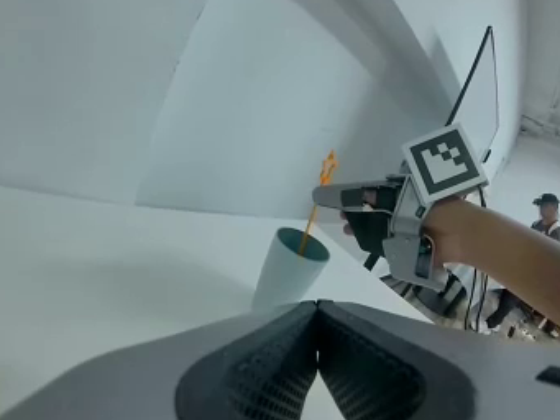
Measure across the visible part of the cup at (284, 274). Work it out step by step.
Real size ≈ 6.6 cm
Edges: (262, 263), (309, 286)
Apparent size = √((309 − 262)² + (286 − 263)²) = 52 px
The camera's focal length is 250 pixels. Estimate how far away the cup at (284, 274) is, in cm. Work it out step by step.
Distance = focal length × real size ÷ apparent size = 250 × 6.6 ÷ 52 = 31.7 cm
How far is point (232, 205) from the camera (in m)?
0.762
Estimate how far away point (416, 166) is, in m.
0.223
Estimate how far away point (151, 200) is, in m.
0.582
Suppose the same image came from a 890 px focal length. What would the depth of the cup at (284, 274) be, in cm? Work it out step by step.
Distance = focal length × real size ÷ apparent size = 890 × 6.6 ÷ 52 = 113.0 cm
